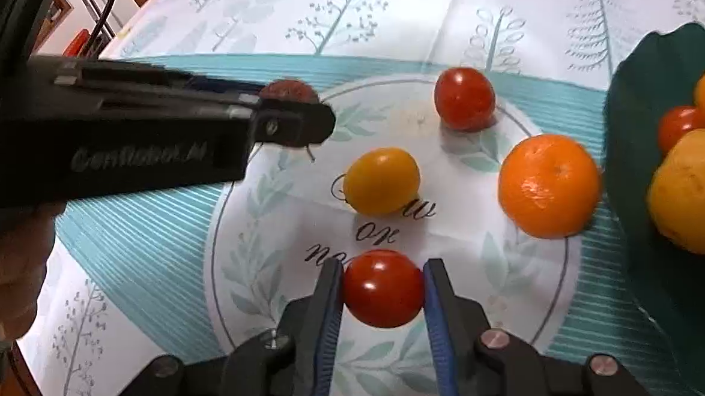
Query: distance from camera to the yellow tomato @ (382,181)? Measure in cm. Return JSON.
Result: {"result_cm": 16.2}
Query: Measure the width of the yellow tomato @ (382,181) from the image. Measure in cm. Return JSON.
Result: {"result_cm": 3.6}
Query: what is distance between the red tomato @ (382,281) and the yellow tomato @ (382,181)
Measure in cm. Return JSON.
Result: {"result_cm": 6.2}
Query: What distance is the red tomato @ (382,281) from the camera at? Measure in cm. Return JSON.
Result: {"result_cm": 10.8}
